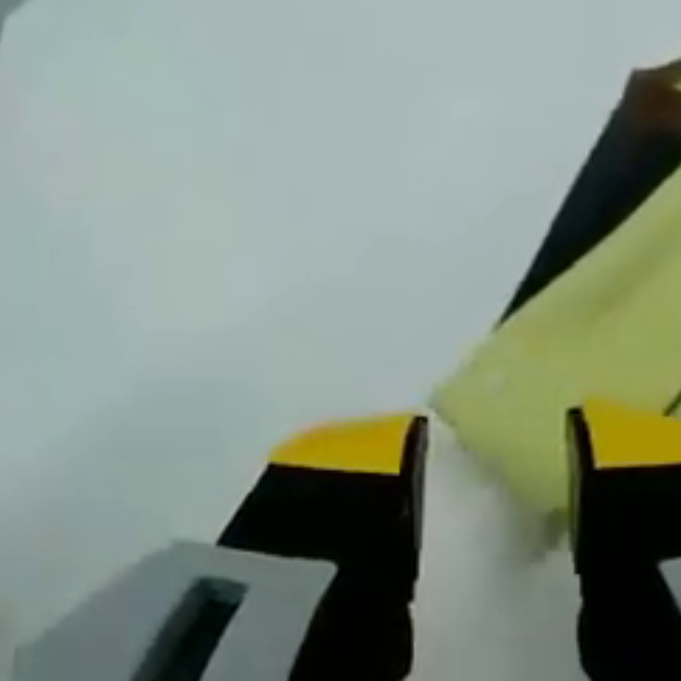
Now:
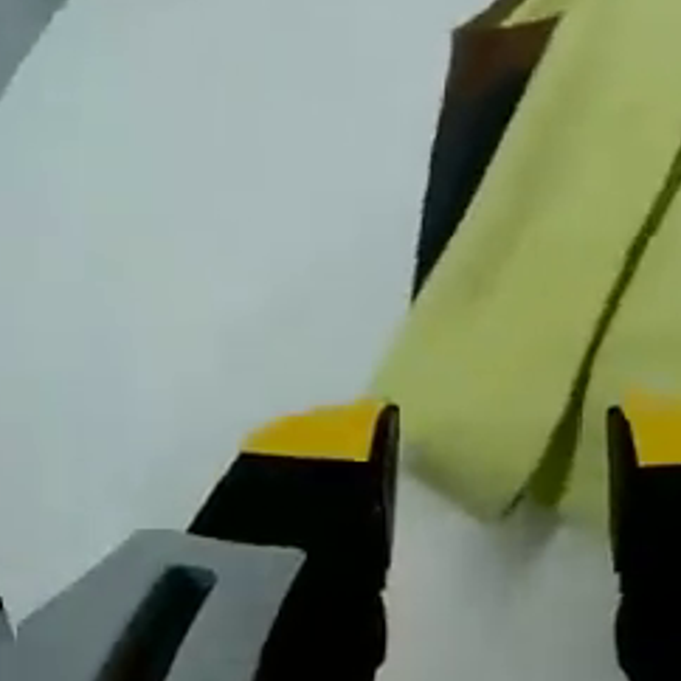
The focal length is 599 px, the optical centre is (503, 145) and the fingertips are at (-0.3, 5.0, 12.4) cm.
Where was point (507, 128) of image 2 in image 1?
[657, 189]
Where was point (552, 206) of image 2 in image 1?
[669, 268]
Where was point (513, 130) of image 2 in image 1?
[662, 193]
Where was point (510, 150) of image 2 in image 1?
[653, 209]
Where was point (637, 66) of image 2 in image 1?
out of view
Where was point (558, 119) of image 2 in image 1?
out of view
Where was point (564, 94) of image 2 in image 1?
out of view
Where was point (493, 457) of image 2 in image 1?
[552, 471]
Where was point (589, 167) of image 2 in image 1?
out of view
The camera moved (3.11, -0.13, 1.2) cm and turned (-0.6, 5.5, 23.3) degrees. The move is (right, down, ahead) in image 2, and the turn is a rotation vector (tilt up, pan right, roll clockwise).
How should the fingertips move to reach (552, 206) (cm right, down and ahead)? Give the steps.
Same point in image 1: (669, 268)
Lens distortion: too large to triangulate
Estimated depth ≈ 17.0 cm
Right of the camera = (x - centre x) · depth / focal length = (552 - 503) · 17.0 / 599 = 1.4 cm
Down from the camera = (y - centre y) · depth / focal length = (206 - 145) · 17.0 / 599 = 1.7 cm
From the fingertips = (right, down, depth) - fingertips = (1.4, 1.7, 17.0) - (-0.3, 5.0, 12.4) = (1.7, -3.3, 4.6) cm
Would the fingertips close on that exact spot? no
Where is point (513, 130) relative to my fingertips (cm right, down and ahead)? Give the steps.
Same point in image 1: (662, 193)
Lens distortion: small
Without the rotation = (662, 193) rotated by (0.6, -5.5, -23.3) degrees = (608, 132)
Parallax in x = 608 - 513 = 95 px
Pixels from centre = 608 - 503 = 105 px
Depth = (focal length · move right - pixels from centre · move ahead) / parallax = (599 · 3.11 - 105 · 1.2) / 95 = (1862.89 - 126) / 95 = 1736.89 / 95 = 18.3 cm
Right of the camera = (x - centre x) · depth / focal length = (513 - 503) · 18.3 / 599 = 0.3 cm
Down from the camera = (y - centre y) · depth / focal length = (130 - 145) · 18.3 / 599 = -0.5 cm
From the fingertips = (right, down, depth) - fingertips = (0.3, -0.5, 18.3) - (-0.3, 5.0, 12.4) = (0.6, -5.5, 5.9) cm
Would the fingertips close on that exact spot? no
